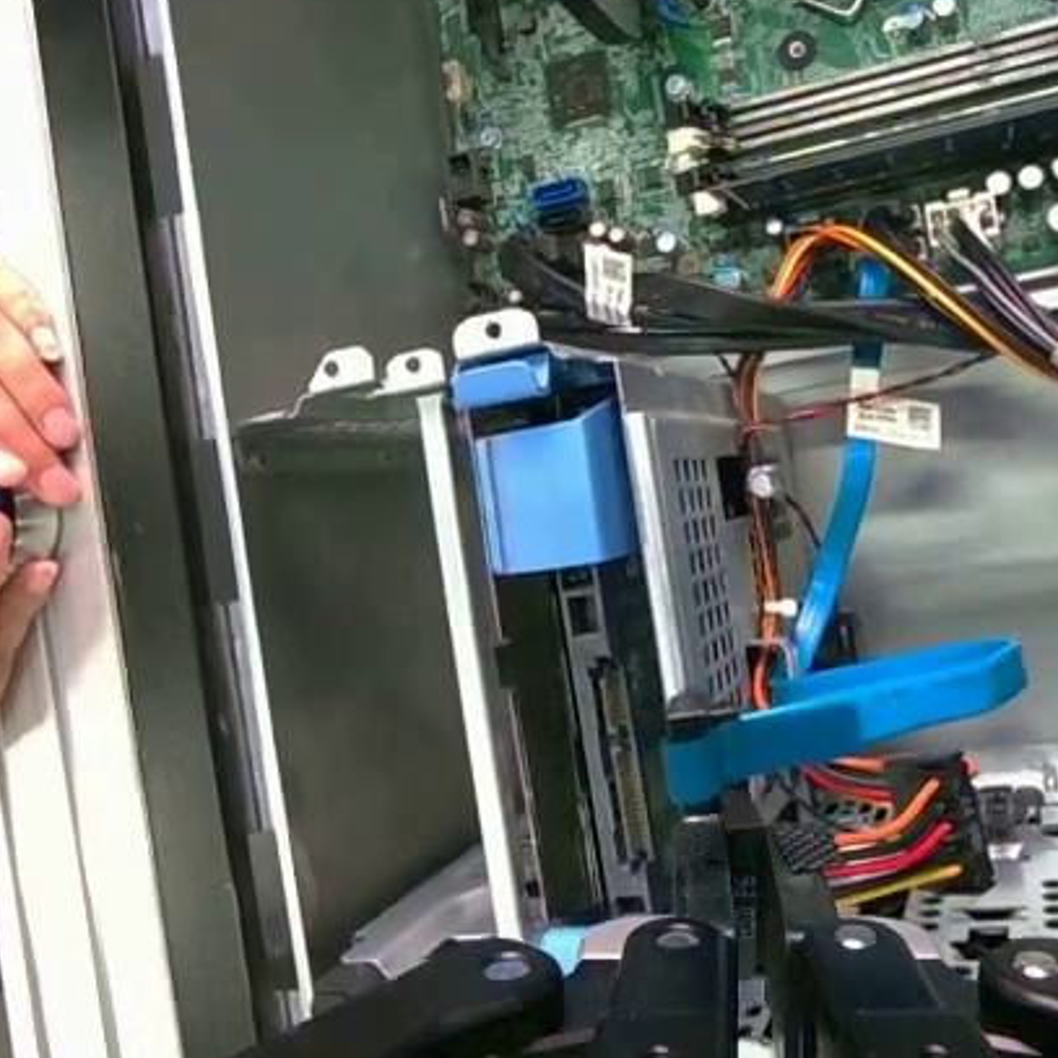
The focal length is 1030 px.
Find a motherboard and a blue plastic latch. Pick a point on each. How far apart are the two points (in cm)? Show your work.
Motherboard: pixel (721, 42), depth ≈ 32.1 cm
Blue plastic latch: pixel (552, 484), depth ≈ 18.9 cm
Difference in the image plane ≈ 14.2 cm
Depth difference = 32.1 − 18.9 = 13.2 cm
Straight-line distance = √(difference in the image plane² + depth difference²) = √(14.2² + 13.2²) = 19.4 cm
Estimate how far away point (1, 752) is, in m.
0.446
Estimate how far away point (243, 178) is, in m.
0.241
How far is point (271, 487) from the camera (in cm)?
24.1
